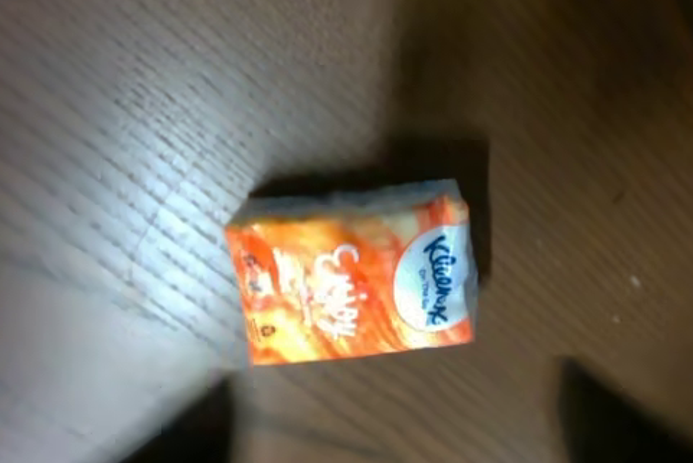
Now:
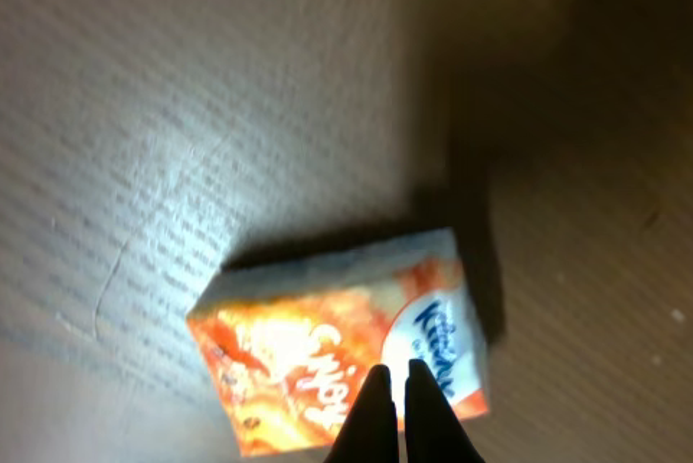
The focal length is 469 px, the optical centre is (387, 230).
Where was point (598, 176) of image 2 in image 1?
[576, 158]
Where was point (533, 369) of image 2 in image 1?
[512, 324]
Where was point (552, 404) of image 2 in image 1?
[526, 355]
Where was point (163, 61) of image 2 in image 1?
[212, 36]
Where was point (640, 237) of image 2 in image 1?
[608, 212]
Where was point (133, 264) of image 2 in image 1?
[168, 216]
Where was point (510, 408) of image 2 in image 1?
[490, 358]
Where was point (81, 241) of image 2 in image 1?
[123, 194]
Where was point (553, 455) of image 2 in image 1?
[524, 400]
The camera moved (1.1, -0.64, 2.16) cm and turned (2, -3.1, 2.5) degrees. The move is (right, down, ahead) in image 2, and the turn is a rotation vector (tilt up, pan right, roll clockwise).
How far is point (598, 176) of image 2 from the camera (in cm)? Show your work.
In image 1: (576, 158)
Lens distortion: small
With the camera's turn undone = (576, 158) rotated by (-2, 3.1, -2.5) degrees = (602, 164)
Parallax in y = 164 − 176 = -12 px
Pixels from centre = 164 − 230 = -66 px
Depth = (focal length × move down − pixels from centre × move ahead) ÷ parallax = (469 × (-0.64) − (-66) × 2.16) ÷ (-12) = (-300.16 − (-142.56)) ÷ (-12) = -157.6 ÷ (-12) = 13.1 cm
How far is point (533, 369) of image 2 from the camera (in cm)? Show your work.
In image 1: (512, 324)
Lens distortion: small
With the camera's turn undone = (512, 324) rotated by (-2, 3.1, -2.5) degrees = (545, 337)
Parallax in y = 337 − 369 = -32 px
Pixels from centre = 337 − 230 = 107 px
Depth = (focal length × move down − pixels from centre × move ahead) ÷ parallax = (469 × (-0.64) − 107 × 2.16) ÷ (-32) = (-300.16 − 231.12) ÷ (-32) = -531.28 ÷ (-32) = 16.6 cm
